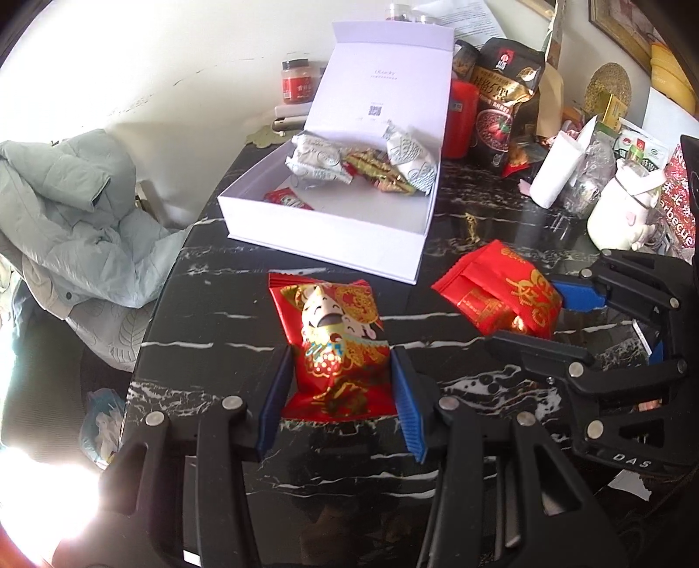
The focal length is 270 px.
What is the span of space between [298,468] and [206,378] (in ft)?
0.347

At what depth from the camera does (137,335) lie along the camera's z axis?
512 mm

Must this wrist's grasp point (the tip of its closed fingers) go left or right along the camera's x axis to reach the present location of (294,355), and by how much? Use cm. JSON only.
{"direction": "left", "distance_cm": 2.0}

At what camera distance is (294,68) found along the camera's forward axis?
1.455ft

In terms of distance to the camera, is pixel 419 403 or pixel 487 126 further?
pixel 487 126

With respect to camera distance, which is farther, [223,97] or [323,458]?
[223,97]

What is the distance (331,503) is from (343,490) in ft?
0.045

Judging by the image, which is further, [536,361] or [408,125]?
[408,125]

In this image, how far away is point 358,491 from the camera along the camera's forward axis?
14.1cm

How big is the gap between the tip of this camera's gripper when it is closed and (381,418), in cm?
8.6

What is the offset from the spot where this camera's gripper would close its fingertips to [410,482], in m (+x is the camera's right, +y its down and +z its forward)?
(0.048, 0.106, 0.012)

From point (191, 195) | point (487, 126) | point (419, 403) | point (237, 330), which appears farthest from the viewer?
point (191, 195)

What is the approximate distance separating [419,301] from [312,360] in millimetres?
164

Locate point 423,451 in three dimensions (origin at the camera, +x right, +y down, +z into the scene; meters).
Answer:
(0.024, 0.049, 0.063)

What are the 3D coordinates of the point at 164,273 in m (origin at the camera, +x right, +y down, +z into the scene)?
(-0.452, -0.017, 0.581)

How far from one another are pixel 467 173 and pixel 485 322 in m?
0.392

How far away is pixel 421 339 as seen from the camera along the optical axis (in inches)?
8.56

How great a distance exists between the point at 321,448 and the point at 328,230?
7.25 inches

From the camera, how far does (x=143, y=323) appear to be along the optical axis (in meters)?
0.536

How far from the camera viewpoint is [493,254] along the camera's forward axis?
0.129m

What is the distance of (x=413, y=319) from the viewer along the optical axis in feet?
0.756

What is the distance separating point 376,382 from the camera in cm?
10.4

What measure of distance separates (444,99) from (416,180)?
0.173 meters

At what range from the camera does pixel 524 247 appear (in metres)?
0.290

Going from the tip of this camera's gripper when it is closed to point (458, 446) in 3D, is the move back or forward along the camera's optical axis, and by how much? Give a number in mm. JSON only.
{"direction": "back", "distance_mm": 75}

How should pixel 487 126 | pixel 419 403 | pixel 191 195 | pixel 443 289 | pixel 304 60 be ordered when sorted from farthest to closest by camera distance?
pixel 191 195
pixel 304 60
pixel 487 126
pixel 443 289
pixel 419 403

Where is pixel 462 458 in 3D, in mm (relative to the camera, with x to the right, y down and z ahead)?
(31, 45, 52)
